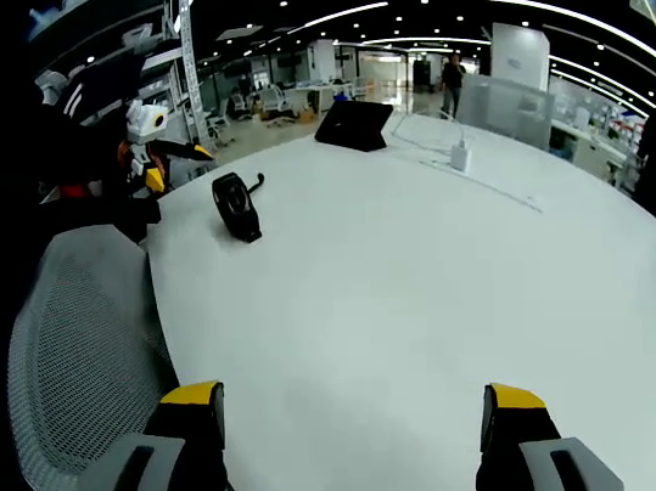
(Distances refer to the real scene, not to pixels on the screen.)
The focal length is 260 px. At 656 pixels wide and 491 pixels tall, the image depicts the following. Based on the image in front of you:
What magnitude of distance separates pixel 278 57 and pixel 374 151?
19.440ft

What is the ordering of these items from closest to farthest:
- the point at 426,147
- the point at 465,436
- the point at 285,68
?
the point at 465,436, the point at 426,147, the point at 285,68

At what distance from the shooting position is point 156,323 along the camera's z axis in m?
0.279

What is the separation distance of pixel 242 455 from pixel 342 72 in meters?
6.279

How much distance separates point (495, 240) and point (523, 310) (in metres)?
0.119

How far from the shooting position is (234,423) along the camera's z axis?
6.59 inches

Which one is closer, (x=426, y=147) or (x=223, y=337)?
(x=223, y=337)

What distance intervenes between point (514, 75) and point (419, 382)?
198.64 inches

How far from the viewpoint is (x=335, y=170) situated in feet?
1.672

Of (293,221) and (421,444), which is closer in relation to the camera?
(421,444)

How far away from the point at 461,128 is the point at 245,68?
5668 mm

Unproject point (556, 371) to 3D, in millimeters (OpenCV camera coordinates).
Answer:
(211, 117, 147)

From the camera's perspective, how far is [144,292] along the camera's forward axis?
31.1 centimetres

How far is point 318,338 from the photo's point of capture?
8.97 inches

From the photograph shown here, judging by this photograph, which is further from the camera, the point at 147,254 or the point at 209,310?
the point at 147,254

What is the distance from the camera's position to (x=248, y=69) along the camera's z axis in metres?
4.564

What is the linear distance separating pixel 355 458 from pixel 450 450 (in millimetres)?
72

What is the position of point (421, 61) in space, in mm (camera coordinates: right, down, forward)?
(1904, -4087, 4314)

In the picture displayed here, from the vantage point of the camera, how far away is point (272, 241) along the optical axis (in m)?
0.354

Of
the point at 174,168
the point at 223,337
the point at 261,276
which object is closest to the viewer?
the point at 223,337

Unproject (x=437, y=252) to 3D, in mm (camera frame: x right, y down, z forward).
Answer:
(132, 7, 293)

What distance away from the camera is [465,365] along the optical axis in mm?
182

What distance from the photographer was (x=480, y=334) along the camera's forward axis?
20.1cm
